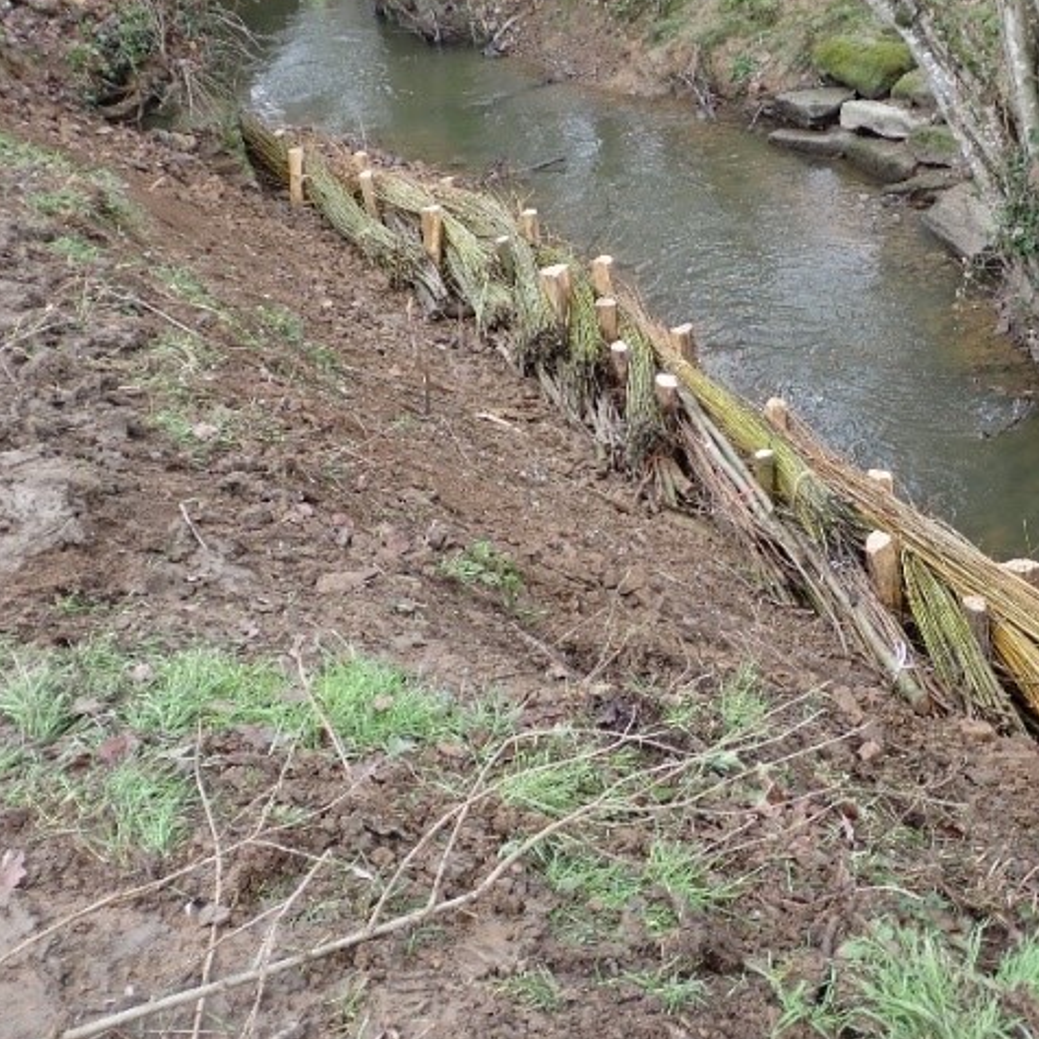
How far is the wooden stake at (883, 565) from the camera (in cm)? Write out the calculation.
Opposite edges: (878, 530), (891, 609)
Real span ≈ 30.7 cm
Span in pixels = √((891 − 878)² + (609 − 530)²) = 80 px
Focal length ≈ 1190 px
Distance = focal length × real span / span in pixels = 1190 × 30.7 / 80 = 456.7 cm
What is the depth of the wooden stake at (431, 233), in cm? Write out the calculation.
Opposite edges: (434, 204), (434, 262)
Real span ≈ 36.9 cm
Span in pixels = 262 − 204 = 58 px
Distance = focal length × real span / span in pixels = 1190 × 36.9 / 58 = 757.1 cm
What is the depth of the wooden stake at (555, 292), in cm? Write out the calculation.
Opposite edges: (552, 264), (564, 322)
Real span ≈ 33.0 cm
Span in pixels = √((564 − 552)² + (322 − 264)²) = 59 px
Distance = focal length × real span / span in pixels = 1190 × 33.0 / 59 = 665.6 cm
